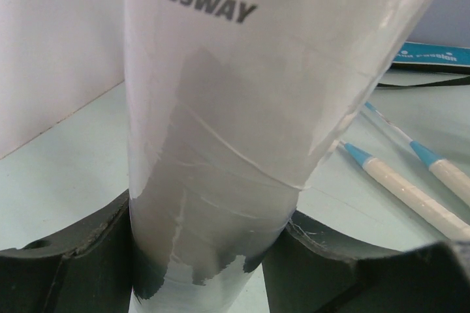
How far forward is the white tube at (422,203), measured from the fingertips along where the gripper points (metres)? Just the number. 0.097
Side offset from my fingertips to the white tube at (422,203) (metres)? right 0.279
